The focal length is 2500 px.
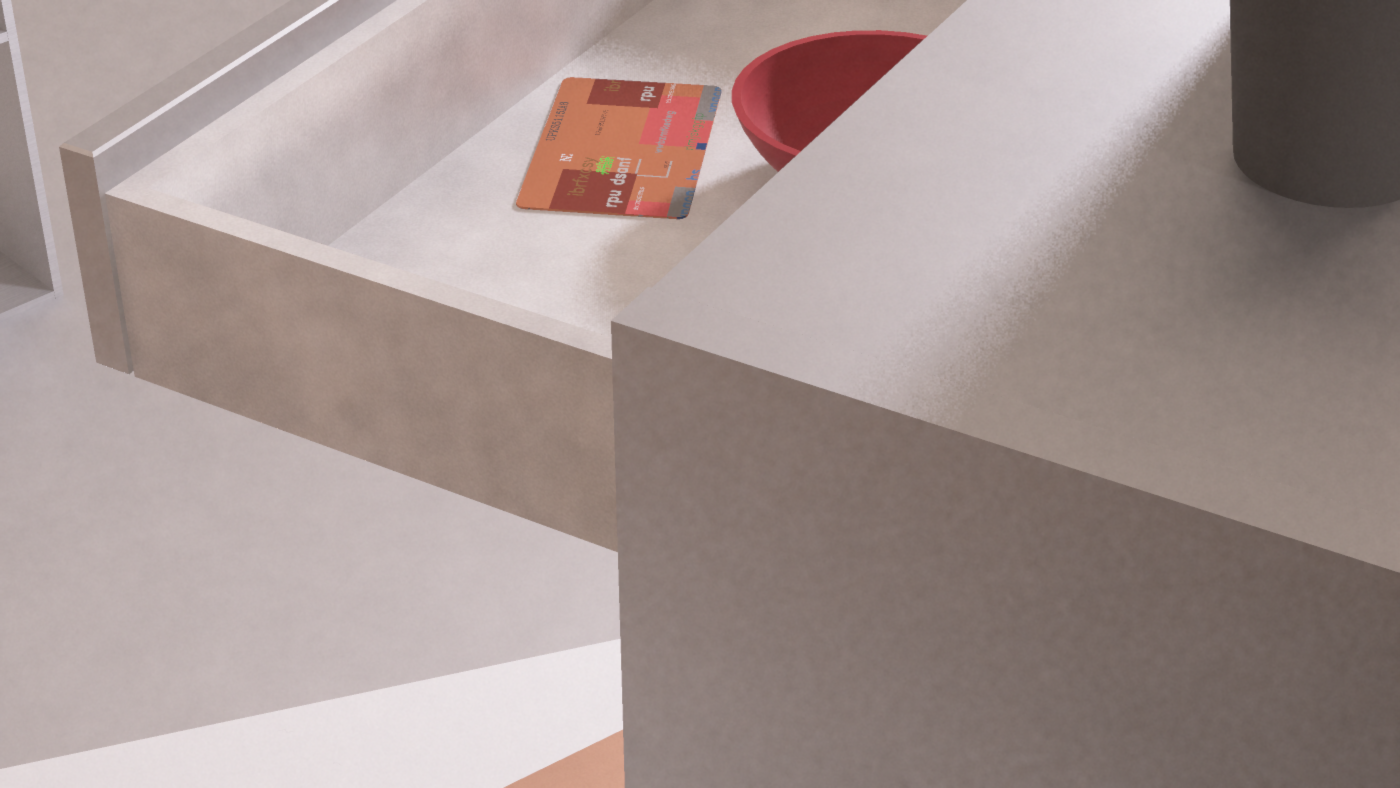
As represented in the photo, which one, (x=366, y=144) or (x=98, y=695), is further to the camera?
(x=98, y=695)

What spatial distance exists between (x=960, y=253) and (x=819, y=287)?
0.037 meters

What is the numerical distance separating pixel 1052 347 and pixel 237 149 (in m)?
0.263

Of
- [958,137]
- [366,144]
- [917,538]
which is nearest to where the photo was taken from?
[917,538]

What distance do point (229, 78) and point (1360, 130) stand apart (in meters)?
0.312

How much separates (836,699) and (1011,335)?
97 mm

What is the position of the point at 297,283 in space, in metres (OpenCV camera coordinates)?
(-0.105, -0.029, 0.650)

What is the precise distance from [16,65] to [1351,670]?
2.267 meters

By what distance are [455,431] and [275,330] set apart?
2.30 inches

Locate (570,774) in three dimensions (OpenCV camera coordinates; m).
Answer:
(-0.058, 0.170, 1.117)

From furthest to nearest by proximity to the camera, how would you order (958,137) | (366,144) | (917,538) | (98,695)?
1. (98,695)
2. (366,144)
3. (958,137)
4. (917,538)

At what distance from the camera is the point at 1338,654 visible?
19.87 inches

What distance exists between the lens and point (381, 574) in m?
2.345

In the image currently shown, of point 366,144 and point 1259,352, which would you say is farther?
point 366,144

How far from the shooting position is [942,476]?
0.535 meters

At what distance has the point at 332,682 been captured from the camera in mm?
2221

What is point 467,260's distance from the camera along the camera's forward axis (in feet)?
2.458

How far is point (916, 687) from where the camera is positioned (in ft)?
1.873

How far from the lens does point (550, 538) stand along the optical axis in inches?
94.02

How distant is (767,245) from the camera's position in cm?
58.8

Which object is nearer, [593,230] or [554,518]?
[554,518]

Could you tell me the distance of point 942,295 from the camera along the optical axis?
22.45 inches

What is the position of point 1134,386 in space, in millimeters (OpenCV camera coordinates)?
(94, -2, 540)
